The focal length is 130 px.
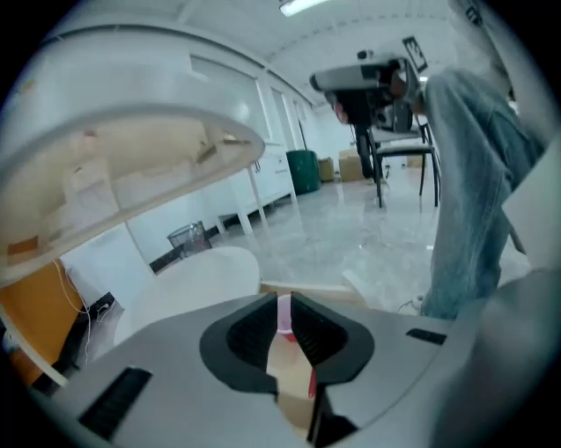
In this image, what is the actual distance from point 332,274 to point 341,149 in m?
5.184

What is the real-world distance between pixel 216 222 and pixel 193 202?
0.301 m

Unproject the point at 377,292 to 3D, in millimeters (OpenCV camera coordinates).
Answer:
(302, 214, 332)

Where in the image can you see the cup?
(284, 315)

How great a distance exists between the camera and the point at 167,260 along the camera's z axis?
0.936 meters

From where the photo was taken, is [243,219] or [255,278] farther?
[243,219]

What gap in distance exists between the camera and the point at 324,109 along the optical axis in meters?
3.879

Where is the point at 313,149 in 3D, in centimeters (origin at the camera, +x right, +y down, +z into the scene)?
(100.0, -232.2, 375.0)

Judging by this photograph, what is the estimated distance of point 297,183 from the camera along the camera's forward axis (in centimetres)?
206.6

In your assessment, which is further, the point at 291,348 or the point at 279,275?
the point at 279,275

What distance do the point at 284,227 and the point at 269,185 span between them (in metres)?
0.541

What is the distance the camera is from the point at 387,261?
0.424 meters

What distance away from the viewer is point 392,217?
0.698 metres

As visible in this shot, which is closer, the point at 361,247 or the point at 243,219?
the point at 361,247

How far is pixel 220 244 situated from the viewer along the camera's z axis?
1069 mm

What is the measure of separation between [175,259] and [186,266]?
87.0 cm

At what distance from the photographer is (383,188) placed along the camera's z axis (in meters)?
1.333

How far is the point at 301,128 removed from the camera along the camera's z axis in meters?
3.292
